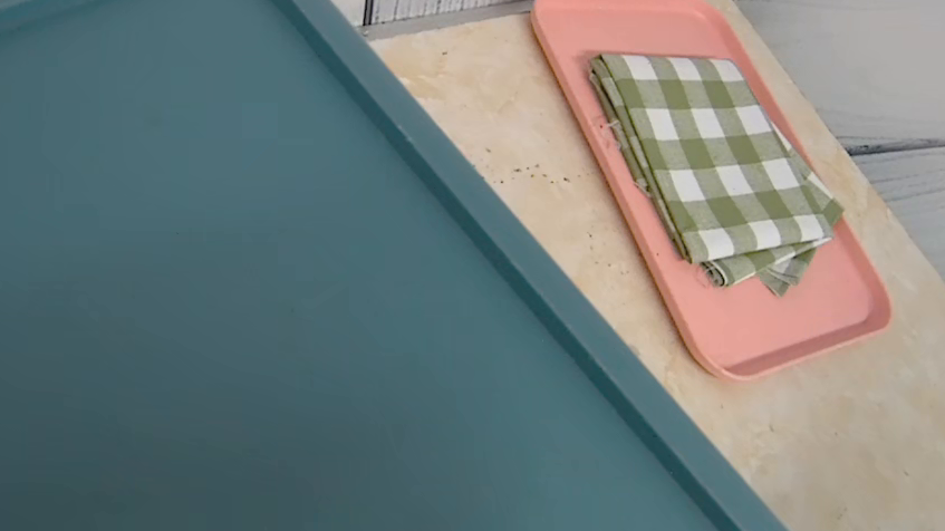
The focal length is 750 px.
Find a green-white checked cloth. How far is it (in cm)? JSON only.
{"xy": [745, 208], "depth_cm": 54.4}
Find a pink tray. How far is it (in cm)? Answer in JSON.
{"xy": [745, 332], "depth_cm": 50.6}
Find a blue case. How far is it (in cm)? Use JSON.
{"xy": [39, 328], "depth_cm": 11.2}
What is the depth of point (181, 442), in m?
0.110
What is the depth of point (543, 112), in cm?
53.0
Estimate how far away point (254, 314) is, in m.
0.129
